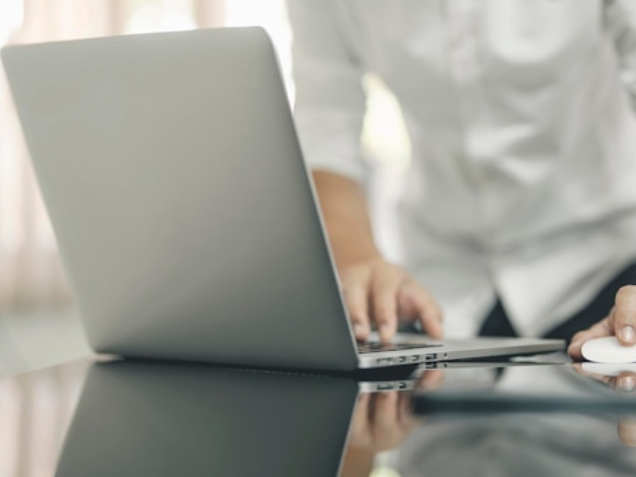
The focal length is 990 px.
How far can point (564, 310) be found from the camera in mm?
1388

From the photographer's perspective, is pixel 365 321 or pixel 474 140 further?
pixel 474 140

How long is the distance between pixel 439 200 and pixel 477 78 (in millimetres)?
191

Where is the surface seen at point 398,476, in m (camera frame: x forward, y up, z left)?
(0.39, -0.09, -0.03)

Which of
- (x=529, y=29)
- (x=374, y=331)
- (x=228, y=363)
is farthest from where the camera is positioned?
(x=529, y=29)

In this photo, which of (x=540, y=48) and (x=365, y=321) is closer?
(x=365, y=321)

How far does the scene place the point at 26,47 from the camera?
83cm

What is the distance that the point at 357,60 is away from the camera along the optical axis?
62.6 inches

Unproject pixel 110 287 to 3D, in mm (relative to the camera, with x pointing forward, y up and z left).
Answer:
(891, -43, 185)

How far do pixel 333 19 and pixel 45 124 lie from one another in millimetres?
776

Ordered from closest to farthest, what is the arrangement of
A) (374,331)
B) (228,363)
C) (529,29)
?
(228,363), (374,331), (529,29)

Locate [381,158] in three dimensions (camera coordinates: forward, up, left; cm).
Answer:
(287, 23, -18)

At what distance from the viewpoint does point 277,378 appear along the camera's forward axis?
0.77 meters

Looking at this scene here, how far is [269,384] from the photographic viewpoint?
74 cm

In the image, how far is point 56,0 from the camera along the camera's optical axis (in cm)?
253

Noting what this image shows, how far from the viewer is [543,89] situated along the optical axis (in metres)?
1.36

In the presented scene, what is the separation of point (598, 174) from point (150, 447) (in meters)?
1.05

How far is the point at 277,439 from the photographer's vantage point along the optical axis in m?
0.51

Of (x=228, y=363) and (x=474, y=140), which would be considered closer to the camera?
(x=228, y=363)

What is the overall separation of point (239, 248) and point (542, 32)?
2.47 ft

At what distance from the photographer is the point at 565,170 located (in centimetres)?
139

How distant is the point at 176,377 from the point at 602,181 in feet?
2.67

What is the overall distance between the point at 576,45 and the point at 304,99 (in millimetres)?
443
